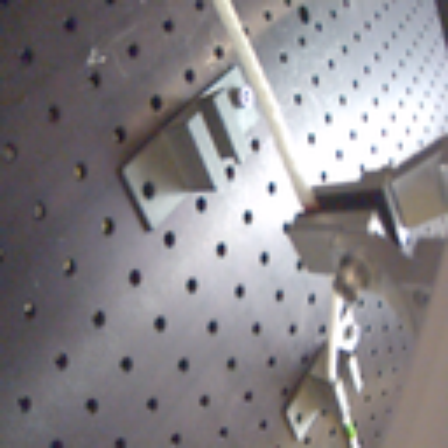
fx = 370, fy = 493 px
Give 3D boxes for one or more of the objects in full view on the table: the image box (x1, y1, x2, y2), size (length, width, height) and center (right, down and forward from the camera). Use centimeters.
1. gray metal bracket: [122, 66, 259, 231], [9.0, 3.7, 3.0], [-0.7, -3.2, 19.3] cm

